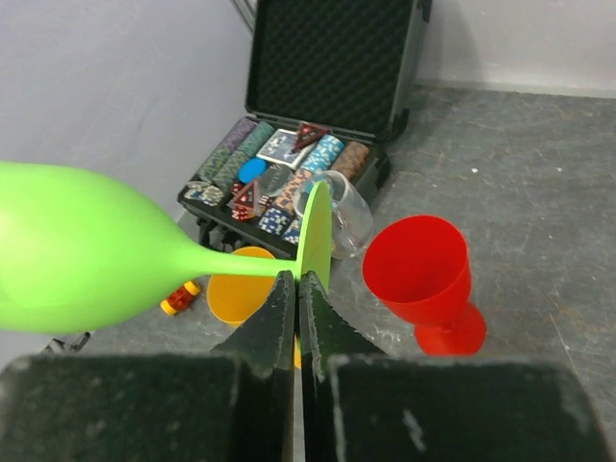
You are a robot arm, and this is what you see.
(1) Estimate the real-world distance between the spot at (x=404, y=273) and the spot at (x=357, y=174). I need it in millimeters.
Solution: 221 mm
(2) i need the depth for the spot at (x=520, y=194)
I need it in millimeters.
Solution: 510 mm
(3) depth of the spot at (x=467, y=271)
I need it in millimeters.
Solution: 319 mm
(4) Next, the distance between the spot at (x=520, y=70) and the spot at (x=85, y=245). I need it in millimeters.
Solution: 639 mm
(5) The spot at (x=464, y=327) vs the spot at (x=520, y=70): is the first one nearer the camera?
Solution: Yes
(6) Checking: how far is the spot at (x=85, y=245) from my camera right now in millimeters?
Solution: 162 mm
(7) Quick one: depth of the spot at (x=357, y=174) in millimeters?
Solution: 576 mm
(8) For the log: distance between the spot at (x=464, y=327) and the spot at (x=467, y=271) in millimeters?
Solution: 143 mm
